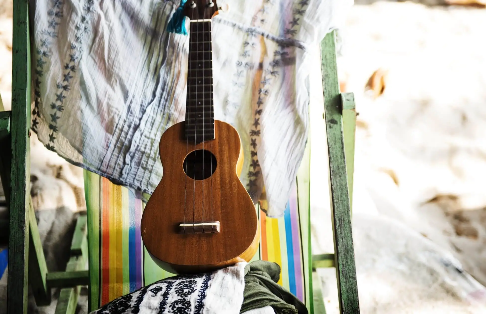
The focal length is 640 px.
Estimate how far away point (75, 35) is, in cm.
121.8
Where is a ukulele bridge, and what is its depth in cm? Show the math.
Pixel: (199, 227)
Edge pixels: (178, 228), (218, 227)
Span in the image = sqrt((218 - 178)^2 + (228 - 227)^2) = 40 px
True span: about 6.5 cm
Depth = focal length * true span / span in the image = 640 * 6.5 / 40 = 104.0 cm
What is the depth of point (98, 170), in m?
1.21
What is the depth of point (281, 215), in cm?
122.0
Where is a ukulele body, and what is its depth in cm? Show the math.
Pixel: (200, 205)
Edge pixels: (197, 272), (214, 120)
Span in the image = sqrt((214 - 197)^2 + (272 - 120)^2) = 153 px
True span: about 24.9 cm
Depth = focal length * true span / span in the image = 640 * 24.9 / 153 = 104.2 cm
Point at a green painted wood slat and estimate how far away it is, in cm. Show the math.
Pixel: (338, 181)
Edge pixels: (326, 35), (350, 313)
Span in the image = sqrt((350 - 326)^2 + (313 - 35)^2) = 279 px
True span: about 47.9 cm
Depth = focal length * true span / span in the image = 640 * 47.9 / 279 = 109.9 cm
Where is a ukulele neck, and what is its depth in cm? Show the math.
Pixel: (199, 84)
Edge pixels: (199, 142), (200, 19)
Span in the image = sqrt((200 - 199)^2 + (142 - 19)^2) = 123 px
True span: about 21.6 cm
Depth = focal length * true span / span in the image = 640 * 21.6 / 123 = 112.4 cm
